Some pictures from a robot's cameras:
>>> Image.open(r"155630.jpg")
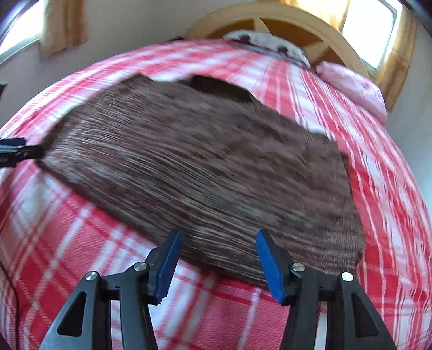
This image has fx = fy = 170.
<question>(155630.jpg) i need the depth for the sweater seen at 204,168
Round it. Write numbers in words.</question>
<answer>seventeen centimetres</answer>
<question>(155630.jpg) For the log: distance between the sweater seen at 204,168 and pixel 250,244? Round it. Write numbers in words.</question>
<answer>eight centimetres</answer>
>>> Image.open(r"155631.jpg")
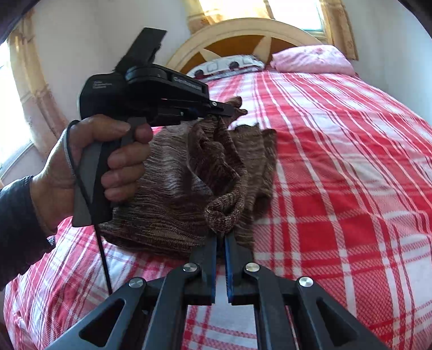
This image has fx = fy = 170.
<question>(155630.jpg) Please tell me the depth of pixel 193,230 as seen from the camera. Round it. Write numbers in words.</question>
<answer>thirteen centimetres</answer>
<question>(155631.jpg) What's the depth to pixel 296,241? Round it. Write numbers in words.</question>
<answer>thirteen centimetres</answer>
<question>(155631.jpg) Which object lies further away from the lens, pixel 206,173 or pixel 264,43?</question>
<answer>pixel 264,43</answer>
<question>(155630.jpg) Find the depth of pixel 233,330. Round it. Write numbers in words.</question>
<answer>eight centimetres</answer>
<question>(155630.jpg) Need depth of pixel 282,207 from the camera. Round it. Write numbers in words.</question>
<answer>fifteen centimetres</answer>
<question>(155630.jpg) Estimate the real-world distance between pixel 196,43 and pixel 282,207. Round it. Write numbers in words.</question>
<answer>one hundred twenty centimetres</answer>
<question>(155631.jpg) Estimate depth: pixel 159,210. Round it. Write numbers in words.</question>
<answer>sixteen centimetres</answer>
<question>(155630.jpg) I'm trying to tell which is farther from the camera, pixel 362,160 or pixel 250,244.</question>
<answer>pixel 362,160</answer>
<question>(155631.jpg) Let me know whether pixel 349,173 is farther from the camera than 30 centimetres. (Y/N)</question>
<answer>N</answer>
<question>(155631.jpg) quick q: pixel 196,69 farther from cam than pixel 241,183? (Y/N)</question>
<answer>Y</answer>
